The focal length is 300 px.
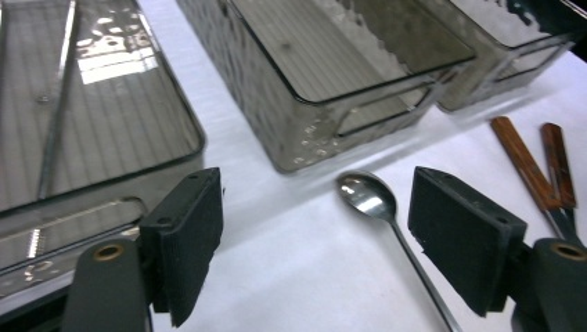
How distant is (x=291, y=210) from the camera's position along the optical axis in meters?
0.206

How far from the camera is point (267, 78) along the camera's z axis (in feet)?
0.585

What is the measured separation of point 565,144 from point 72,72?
17.92 inches

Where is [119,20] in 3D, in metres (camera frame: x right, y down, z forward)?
(-0.156, -0.132, 0.270)

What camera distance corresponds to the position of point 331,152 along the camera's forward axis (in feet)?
0.738

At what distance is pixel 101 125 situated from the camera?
21.1cm

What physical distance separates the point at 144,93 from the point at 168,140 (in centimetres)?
5.0

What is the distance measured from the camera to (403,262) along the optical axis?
7.93 inches

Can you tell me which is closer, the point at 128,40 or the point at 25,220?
the point at 25,220

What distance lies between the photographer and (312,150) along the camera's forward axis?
204 millimetres

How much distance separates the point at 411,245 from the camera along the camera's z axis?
0.209 meters

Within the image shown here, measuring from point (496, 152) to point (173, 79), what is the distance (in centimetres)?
28.1

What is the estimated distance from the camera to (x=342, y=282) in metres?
0.186

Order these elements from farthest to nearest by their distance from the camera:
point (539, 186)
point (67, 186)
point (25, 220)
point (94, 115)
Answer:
point (539, 186), point (94, 115), point (67, 186), point (25, 220)

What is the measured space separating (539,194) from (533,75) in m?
0.151

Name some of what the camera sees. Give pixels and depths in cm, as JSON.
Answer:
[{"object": "spoon", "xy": [377, 204], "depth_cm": 21.3}]

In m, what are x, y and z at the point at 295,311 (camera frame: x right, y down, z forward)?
(0.002, 0.084, 0.172)

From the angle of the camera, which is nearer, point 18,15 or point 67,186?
point 67,186
